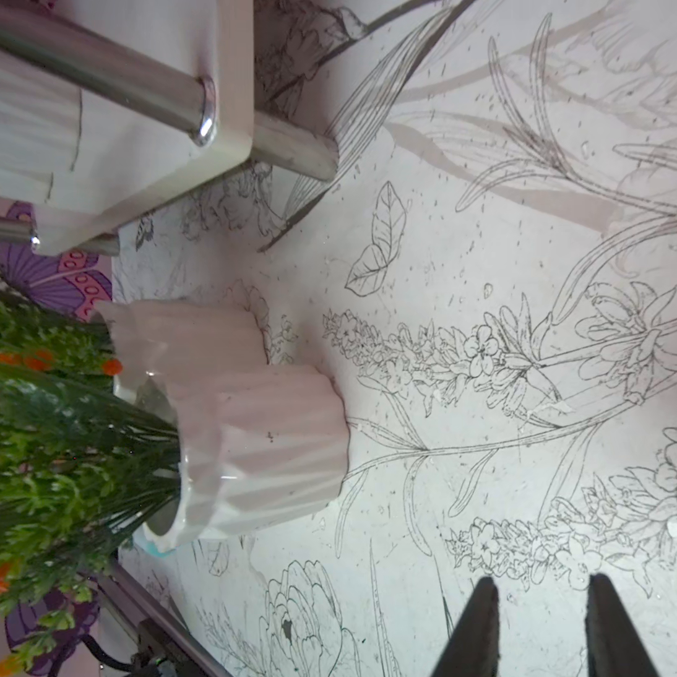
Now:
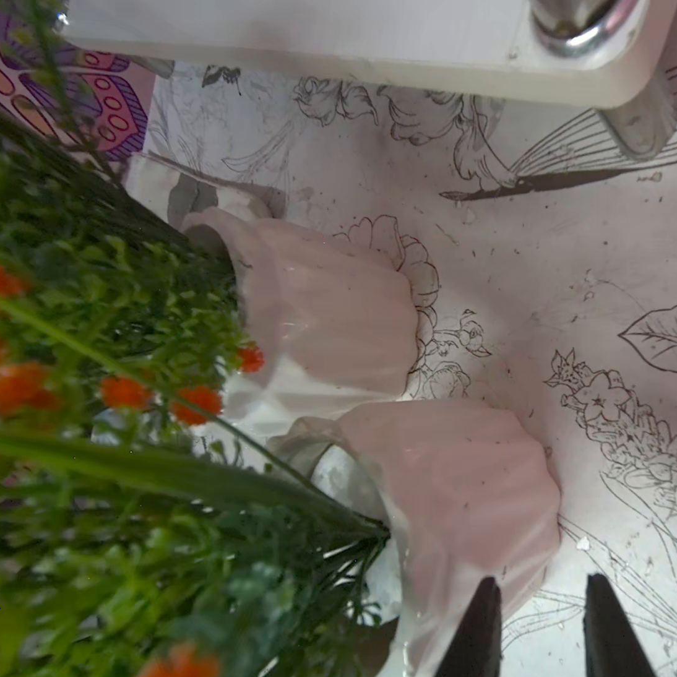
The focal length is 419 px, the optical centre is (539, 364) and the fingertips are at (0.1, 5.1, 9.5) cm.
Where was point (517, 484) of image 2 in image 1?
[289, 393]
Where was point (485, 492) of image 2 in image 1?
[250, 394]
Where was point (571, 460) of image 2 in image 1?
[343, 378]
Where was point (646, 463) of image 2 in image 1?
[372, 356]
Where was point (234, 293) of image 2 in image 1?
[108, 340]
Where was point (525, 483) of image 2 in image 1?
[300, 395]
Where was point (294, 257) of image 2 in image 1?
[151, 312]
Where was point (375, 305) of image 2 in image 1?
[219, 331]
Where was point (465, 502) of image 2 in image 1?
[228, 397]
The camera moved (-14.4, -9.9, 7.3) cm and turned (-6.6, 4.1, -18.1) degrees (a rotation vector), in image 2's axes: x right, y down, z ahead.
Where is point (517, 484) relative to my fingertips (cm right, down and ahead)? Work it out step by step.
In image 1: (289, 393)
Lens distortion: small
Without the rotation = (289, 393) rotated by (6.6, -4.1, 18.1) degrees = (256, 257)
Disparity in x = 256 − 517 = -261 px
Pixels from centre = 256 − 539 = -283 px
Depth = (focal length × move right − pixels from centre × move ahead) ÷ disparity = (419 × (-14.4) − (-283) × 7.3) ÷ (-261) = (-6033.6 − (-2065.9)) ÷ (-261) = -3967.7 ÷ (-261) = 15.2 cm
Right of the camera ≈ -0.8 cm
Down from the camera ≈ 4.1 cm
From the fingertips = (right, down, depth) − fingertips = (-0.8, 4.1, 15.2) − (0.1, 5.1, 9.5) = (-0.9, -1.0, 5.7) cm
If I closed now, would that point be between the fingertips? no
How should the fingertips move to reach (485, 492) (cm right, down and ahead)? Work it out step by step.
In image 1: (250, 394)
Lens distortion: small
Without the rotation = (250, 394) rotated by (6.6, -4.1, 18.1) degrees = (213, 244)
Disparity in x = 213 − 485 = -272 px
Pixels from centre = 213 − 539 = -326 px
Depth = (focal length × move right − pixels from centre × move ahead) ÷ disparity = (419 × (-14.4) − (-326) × 7.3) ÷ (-272) = (-6033.6 − (-2379.8)) ÷ (-272) = -3653.8 ÷ (-272) = 13.4 cm
Right of the camera ≈ -1.7 cm
Down from the camera ≈ 3.8 cm
From the fingertips = (right, down, depth) − fingertips = (-1.7, 3.8, 13.4) − (0.1, 5.1, 9.5) = (-1.8, -1.3, 3.9) cm
If I closed now, would that point be between the fingertips? no
